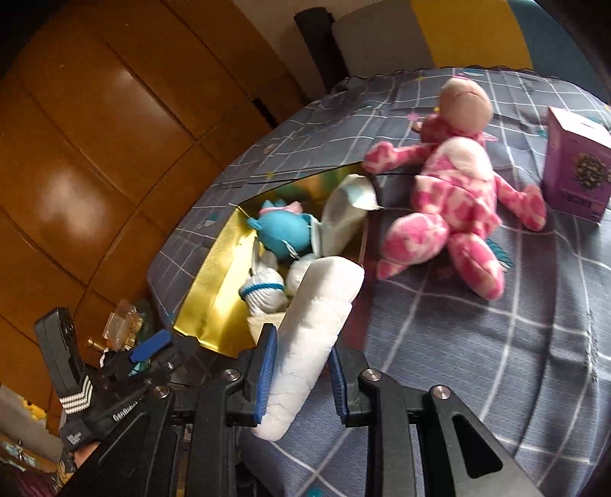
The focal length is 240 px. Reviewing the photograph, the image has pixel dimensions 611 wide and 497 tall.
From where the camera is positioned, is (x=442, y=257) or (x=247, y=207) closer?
(x=442, y=257)

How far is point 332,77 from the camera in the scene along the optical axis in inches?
31.76

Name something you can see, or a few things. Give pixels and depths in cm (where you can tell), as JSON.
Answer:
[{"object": "purple box", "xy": [577, 164]}, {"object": "white sponge block", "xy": [315, 329], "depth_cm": 9.5}, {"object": "pink spotted plush giraffe", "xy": [455, 195], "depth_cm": 16.3}]

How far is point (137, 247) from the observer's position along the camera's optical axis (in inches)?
30.96

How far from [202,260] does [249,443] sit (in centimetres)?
39.9

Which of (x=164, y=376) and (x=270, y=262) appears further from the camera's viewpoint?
(x=270, y=262)

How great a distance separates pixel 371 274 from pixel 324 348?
0.155m

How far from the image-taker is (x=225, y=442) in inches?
1.89

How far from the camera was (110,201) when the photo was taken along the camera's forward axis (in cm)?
66.5

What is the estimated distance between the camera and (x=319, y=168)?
17.61 inches

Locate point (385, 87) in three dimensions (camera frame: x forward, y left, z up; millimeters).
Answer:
(536, -266, 558)

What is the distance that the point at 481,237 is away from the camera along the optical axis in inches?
6.18

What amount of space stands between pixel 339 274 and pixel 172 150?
3.343 feet

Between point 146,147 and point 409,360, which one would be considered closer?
point 409,360

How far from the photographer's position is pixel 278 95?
105.8 cm

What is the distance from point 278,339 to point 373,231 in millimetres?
188

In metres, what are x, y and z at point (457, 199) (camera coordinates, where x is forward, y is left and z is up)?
(0.163, -0.135, 0.058)

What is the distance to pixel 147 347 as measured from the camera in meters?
0.213
